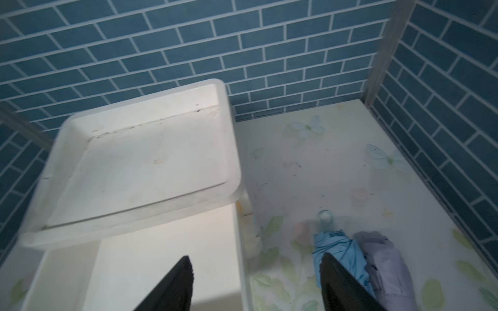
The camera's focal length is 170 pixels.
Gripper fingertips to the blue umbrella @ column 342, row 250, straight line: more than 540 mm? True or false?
false
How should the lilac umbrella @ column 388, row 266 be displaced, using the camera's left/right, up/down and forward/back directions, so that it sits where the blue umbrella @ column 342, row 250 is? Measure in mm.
77 left; 23 up; 6 forward
